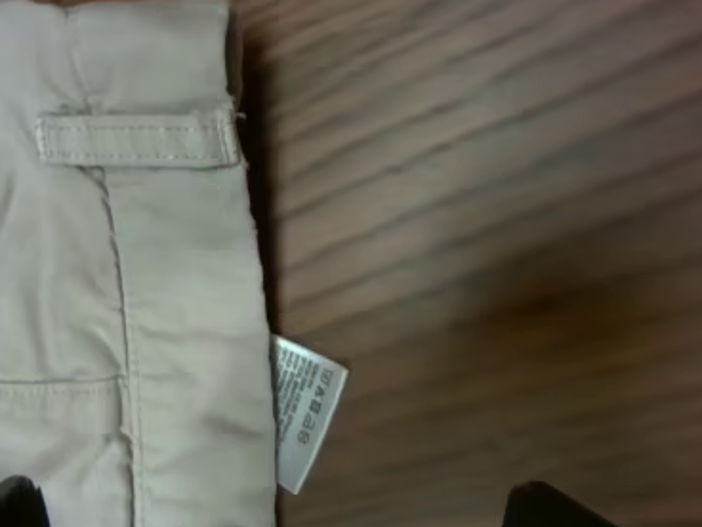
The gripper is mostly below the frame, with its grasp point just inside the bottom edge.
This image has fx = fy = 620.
(1) fingertips to the white label, forward component along the gripper's pointing direction only?
[1] 6.3cm
[2] 4.3cm
Solution: [1] 6.3cm
(2) Sideways distance, fingertips to the white label?
Solution: right by 0.9cm
